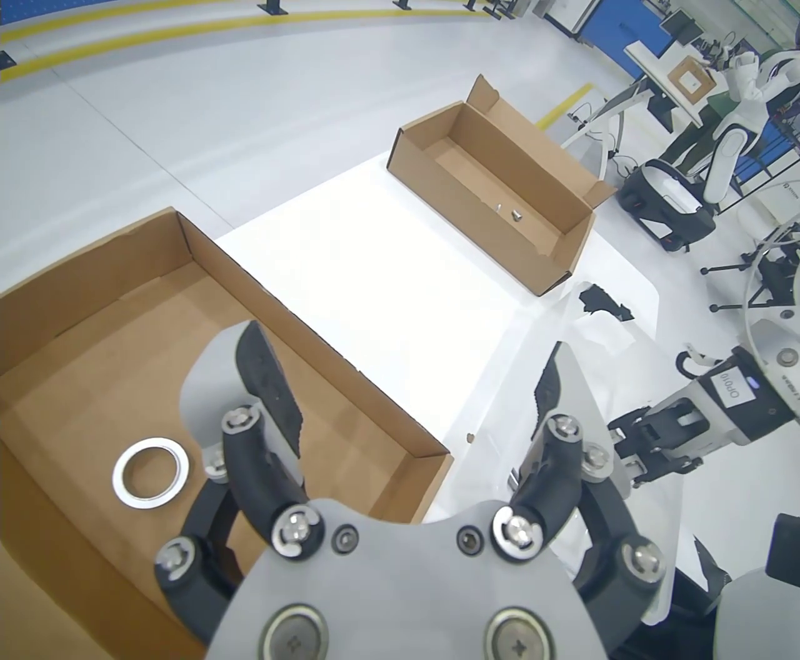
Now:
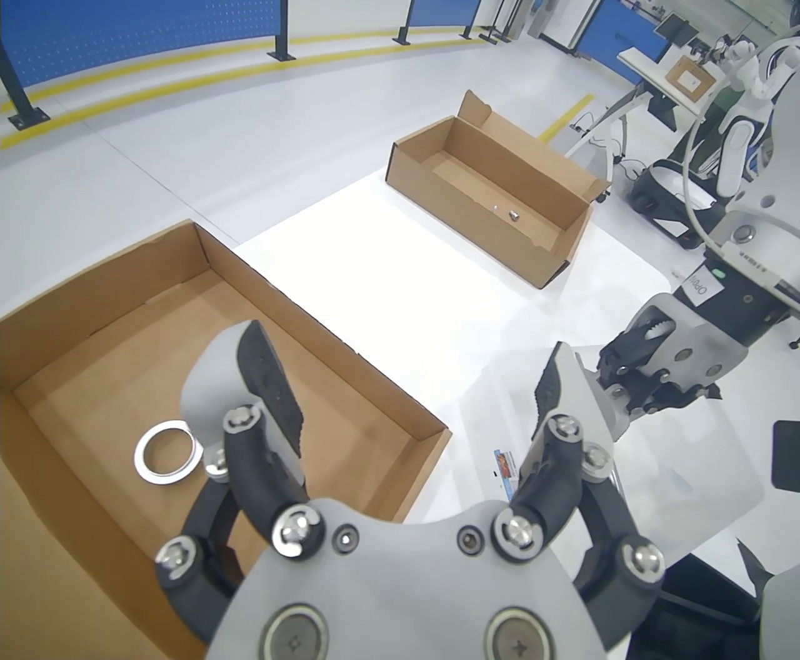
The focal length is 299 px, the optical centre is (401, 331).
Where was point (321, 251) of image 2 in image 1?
[317, 245]
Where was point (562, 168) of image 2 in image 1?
[566, 167]
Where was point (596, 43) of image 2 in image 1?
[600, 30]
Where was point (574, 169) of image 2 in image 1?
[575, 167]
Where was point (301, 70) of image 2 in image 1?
[294, 27]
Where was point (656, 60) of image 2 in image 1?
[658, 55]
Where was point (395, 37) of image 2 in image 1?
[396, 1]
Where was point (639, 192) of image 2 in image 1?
[628, 190]
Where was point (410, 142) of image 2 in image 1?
[416, 128]
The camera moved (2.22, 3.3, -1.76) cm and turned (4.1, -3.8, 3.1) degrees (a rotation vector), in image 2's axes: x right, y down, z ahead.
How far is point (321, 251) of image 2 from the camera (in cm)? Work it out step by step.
Match in image 1: (317, 245)
Lens distortion: small
Corrected for the turn = (317, 245) rotated by (-4.1, 3.8, -3.1) degrees = (335, 273)
Parallax in y = 273 − 251 = 22 px
Pixels from centre = 273 − 331 = -58 px
Depth = (focal length × move down − pixels from centre × move ahead) ÷ parallax = (299 × 3.3 − (-58) × (-1.76)) ÷ 22 = (986.7 − 102.08) ÷ 22 = 884.62 ÷ 22 = 40.2 cm
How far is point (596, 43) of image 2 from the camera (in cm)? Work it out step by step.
Match in image 1: (600, 30)
Lens distortion: too large to triangulate
Depth ≈ 400.7 cm
